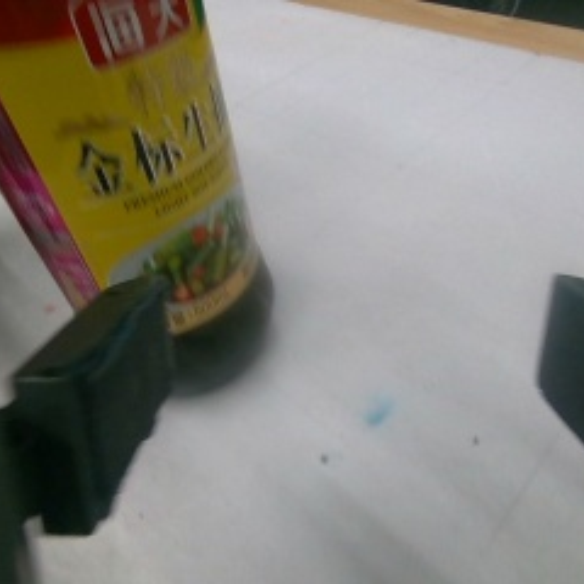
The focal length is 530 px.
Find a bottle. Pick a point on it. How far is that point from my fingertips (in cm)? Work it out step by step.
Where the fingertips would meet: pixel (350, 309), depth ≈ 11.0 cm
Bottle: pixel (76, 79), depth ≈ 9.9 cm
Ahead = object depth − fingertip depth = 9.9 − 11.0 = -1.1 cm
Right of the fingertips ≈ -5.3 cm
Down from the fingertips ≈ -4.4 cm
Straight-line distance = √(ahead² + right² + down²) = √((-1.1)² + (-5.3)² + (-4.4)²) = 7.0 cm
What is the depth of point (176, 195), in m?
0.123
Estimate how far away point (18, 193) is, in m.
0.118
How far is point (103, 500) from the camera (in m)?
0.067
